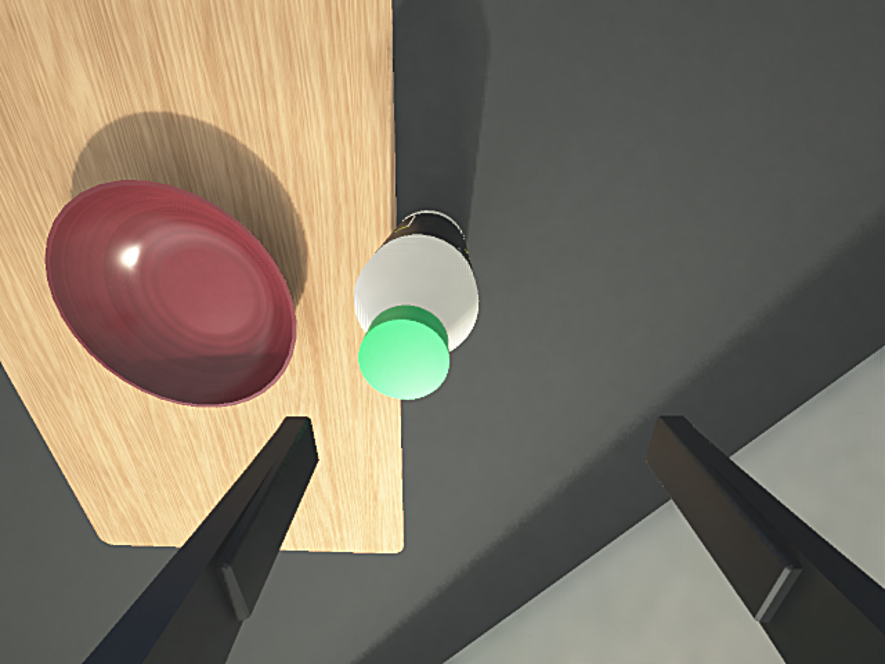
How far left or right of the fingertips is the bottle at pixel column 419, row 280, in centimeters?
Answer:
Left 2.1 centimeters.
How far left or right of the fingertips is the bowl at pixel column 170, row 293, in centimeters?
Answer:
Left 23.5 centimeters.
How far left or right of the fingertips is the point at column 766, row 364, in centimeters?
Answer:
Right 27.7 centimeters.
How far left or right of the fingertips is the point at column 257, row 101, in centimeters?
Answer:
Left 13.6 centimeters.
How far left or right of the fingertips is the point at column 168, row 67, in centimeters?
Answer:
Left 19.1 centimeters.
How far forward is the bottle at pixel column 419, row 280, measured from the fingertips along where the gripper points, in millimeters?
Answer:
Roughly 52 millimeters.
